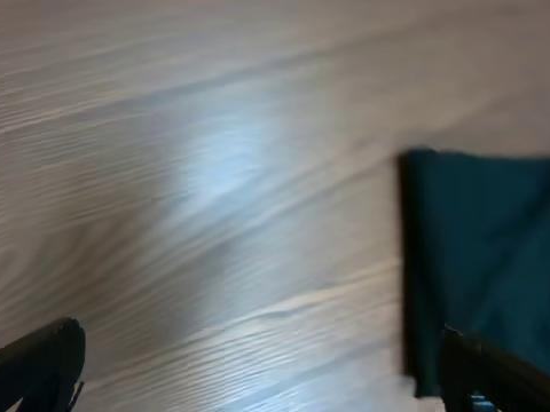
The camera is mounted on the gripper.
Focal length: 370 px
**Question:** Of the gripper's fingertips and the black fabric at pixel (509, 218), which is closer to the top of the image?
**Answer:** The black fabric at pixel (509, 218)

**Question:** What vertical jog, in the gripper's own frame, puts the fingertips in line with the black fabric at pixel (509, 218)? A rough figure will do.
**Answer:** Down 0.11 metres

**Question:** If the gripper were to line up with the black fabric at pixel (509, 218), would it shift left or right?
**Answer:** Right

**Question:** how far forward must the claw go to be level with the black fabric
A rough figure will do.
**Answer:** Around 0.27 metres

